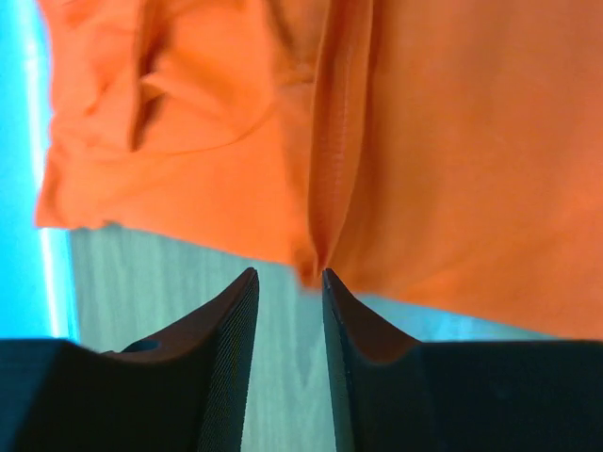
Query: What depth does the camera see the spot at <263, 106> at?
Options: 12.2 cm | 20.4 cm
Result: 20.4 cm
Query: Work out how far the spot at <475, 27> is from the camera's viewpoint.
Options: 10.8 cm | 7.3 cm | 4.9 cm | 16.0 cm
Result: 16.0 cm
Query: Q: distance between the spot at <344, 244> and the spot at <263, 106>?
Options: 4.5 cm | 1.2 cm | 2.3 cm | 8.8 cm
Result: 8.8 cm
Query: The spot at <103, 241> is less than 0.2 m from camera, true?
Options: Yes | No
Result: No
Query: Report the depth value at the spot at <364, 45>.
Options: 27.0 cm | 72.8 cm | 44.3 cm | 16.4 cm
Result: 16.4 cm
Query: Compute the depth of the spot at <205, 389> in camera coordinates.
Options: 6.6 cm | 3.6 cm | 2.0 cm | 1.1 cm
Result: 6.6 cm
